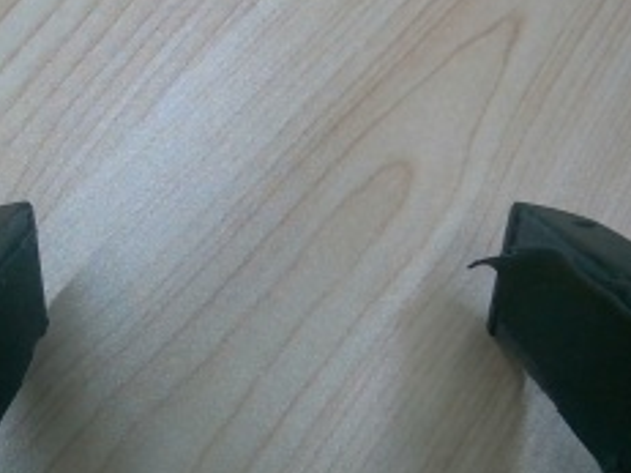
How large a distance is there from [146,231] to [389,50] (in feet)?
0.216

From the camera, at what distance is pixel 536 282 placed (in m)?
0.085

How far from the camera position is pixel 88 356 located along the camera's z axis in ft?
0.310

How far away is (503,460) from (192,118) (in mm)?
82

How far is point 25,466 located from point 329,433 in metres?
0.048

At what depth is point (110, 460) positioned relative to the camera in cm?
8.8

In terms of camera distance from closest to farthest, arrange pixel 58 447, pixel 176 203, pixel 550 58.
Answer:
pixel 58 447
pixel 176 203
pixel 550 58

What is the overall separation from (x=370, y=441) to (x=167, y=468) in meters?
0.032

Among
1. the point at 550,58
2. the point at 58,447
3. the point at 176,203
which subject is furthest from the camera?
the point at 550,58

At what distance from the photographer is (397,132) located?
12.3 centimetres

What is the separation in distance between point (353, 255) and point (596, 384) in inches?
1.78

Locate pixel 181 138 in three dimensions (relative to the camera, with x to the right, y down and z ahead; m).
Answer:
(-0.027, -0.019, 0.116)

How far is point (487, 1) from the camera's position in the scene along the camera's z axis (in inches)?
5.60

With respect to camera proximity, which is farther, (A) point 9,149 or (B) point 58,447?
(A) point 9,149

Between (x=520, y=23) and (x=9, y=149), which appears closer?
(x=9, y=149)

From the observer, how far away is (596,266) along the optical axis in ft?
0.250

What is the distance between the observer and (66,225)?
0.104 metres

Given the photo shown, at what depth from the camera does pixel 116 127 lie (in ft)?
0.376

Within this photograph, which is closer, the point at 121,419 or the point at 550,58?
the point at 121,419

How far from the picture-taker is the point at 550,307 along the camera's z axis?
8.3 centimetres

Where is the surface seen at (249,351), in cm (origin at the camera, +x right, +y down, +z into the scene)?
(-1.1, 1.9, 9.9)

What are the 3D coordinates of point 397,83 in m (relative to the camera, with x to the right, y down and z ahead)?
(0.016, -0.032, 0.128)

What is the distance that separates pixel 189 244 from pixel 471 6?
8.6cm
